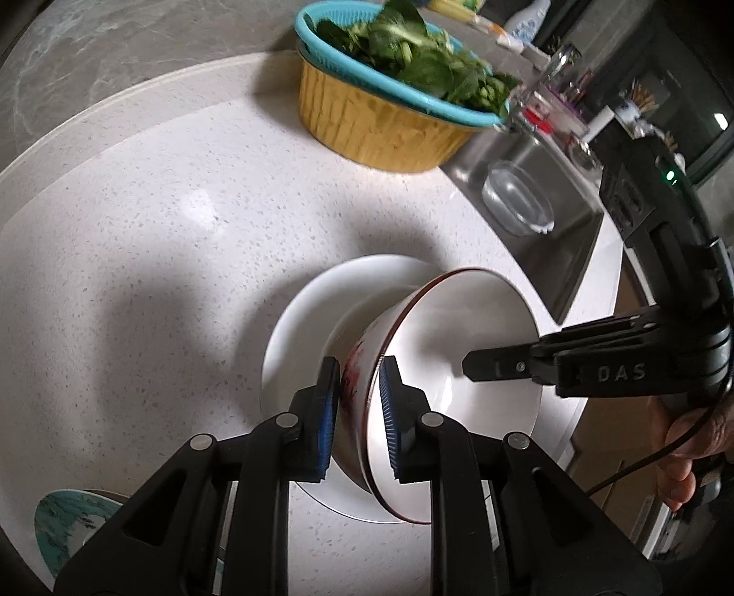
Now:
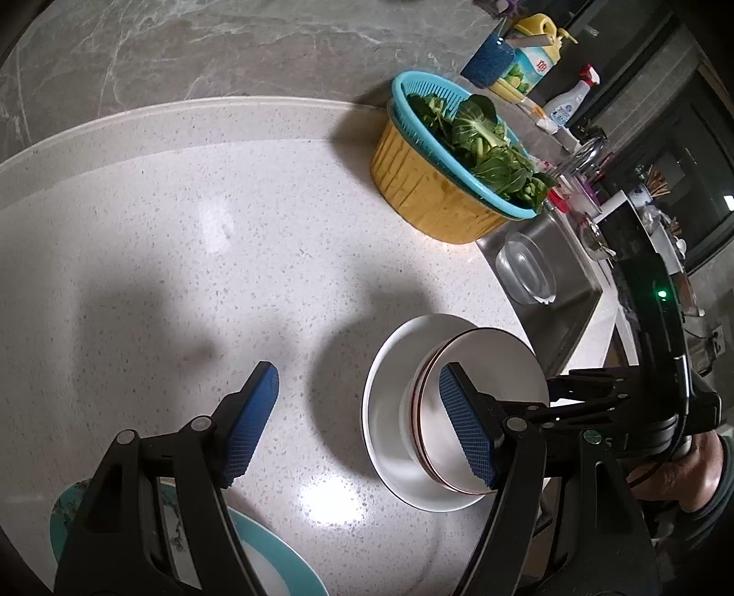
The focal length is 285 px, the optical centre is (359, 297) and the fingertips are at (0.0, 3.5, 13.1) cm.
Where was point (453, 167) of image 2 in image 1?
[377, 81]
